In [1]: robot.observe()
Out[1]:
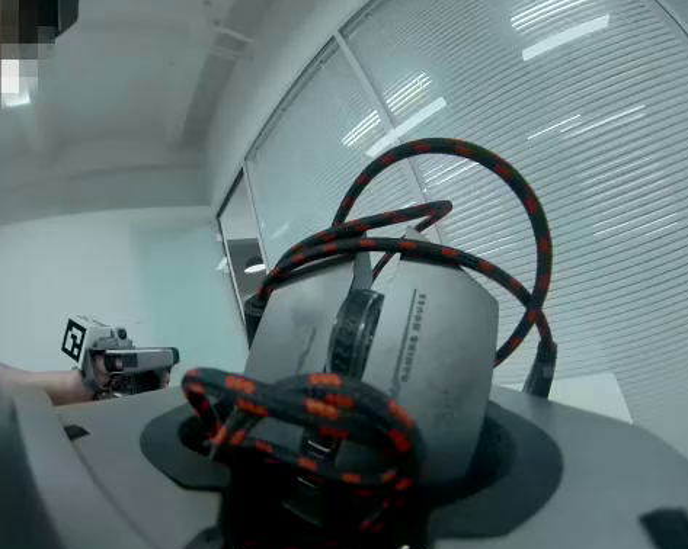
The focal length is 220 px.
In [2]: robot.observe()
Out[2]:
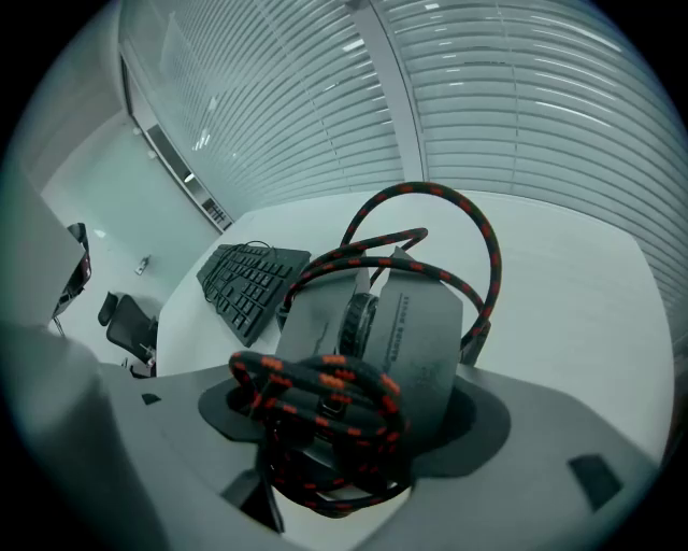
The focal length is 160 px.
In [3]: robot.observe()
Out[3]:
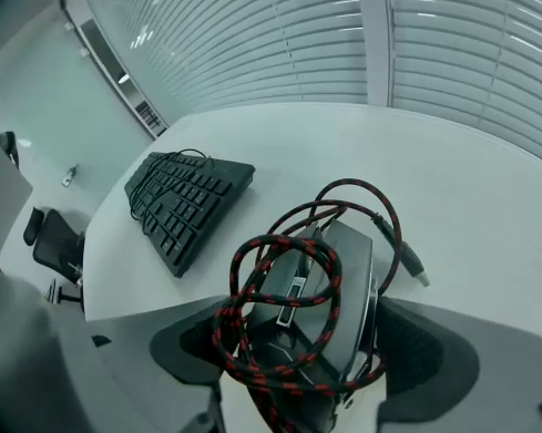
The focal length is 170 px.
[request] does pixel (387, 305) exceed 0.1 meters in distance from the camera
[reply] No
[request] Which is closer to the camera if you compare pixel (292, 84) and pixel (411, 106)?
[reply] The closer one is pixel (411, 106).
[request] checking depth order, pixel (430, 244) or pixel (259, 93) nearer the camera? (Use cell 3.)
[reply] The nearer one is pixel (430, 244).
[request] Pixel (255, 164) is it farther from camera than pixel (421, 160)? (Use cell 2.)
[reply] Yes
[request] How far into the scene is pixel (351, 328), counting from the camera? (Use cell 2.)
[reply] About 0.10 meters from the camera.
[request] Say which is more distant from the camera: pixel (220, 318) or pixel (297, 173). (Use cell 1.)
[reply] That's pixel (220, 318).
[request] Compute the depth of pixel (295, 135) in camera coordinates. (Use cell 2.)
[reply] I'd estimate 0.34 meters.
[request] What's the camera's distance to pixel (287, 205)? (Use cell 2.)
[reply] 0.53 meters or so.
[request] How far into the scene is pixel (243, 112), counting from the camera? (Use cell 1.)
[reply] Looks like 1.62 meters.
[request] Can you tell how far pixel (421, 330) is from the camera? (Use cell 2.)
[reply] 0.08 meters or so.
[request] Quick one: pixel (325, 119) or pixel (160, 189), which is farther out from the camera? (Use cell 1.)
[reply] Looks like pixel (160, 189).
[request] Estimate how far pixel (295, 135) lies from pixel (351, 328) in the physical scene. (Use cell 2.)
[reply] I'd say 0.49 meters.
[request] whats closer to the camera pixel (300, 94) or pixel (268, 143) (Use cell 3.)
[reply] Pixel (268, 143), by the look of it.
